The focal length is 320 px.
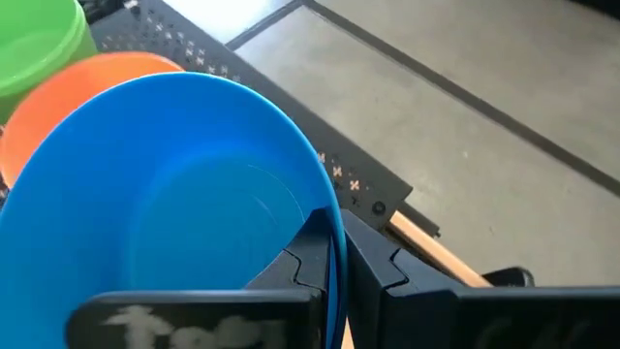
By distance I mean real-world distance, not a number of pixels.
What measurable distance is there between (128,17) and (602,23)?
2.589 metres

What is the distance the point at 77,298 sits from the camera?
0.387ft

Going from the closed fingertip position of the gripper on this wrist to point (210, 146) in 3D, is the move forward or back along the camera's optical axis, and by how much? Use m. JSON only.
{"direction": "forward", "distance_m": 0.025}

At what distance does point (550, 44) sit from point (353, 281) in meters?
2.336

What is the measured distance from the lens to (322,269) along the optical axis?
6.6 centimetres

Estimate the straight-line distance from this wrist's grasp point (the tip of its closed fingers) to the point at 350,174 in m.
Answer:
0.120

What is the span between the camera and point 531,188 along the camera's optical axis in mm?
1348

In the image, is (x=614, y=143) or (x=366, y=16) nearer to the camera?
(x=614, y=143)

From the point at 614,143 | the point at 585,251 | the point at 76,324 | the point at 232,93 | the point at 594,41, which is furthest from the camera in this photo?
the point at 594,41

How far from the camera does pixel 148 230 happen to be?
13.9cm

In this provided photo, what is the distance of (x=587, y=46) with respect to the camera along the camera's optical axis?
1.779 meters

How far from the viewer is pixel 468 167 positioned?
139.2 cm

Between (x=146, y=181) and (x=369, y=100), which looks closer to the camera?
(x=146, y=181)

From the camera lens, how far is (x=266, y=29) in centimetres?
180.6

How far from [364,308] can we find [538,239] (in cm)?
148.9

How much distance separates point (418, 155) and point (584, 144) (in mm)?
806

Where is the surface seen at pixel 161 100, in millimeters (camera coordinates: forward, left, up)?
(116, 54, 27)

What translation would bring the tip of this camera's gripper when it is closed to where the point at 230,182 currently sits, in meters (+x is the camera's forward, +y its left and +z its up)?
(0.027, 0.044, 0.015)

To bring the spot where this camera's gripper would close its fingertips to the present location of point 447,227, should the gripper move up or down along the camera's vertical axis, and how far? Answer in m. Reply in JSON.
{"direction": "down", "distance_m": 0.193}

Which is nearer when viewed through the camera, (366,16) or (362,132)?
(362,132)

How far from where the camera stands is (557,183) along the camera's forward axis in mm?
1361

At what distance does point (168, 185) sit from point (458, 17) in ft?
7.367

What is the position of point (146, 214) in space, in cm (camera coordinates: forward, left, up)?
(13.9, 7.1, -1.8)

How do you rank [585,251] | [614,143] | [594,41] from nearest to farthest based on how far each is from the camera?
[585,251] → [614,143] → [594,41]

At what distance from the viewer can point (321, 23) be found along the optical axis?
1.834 meters

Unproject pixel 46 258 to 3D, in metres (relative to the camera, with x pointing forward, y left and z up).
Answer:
(0.111, 0.093, -0.030)

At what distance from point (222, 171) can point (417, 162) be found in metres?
1.368
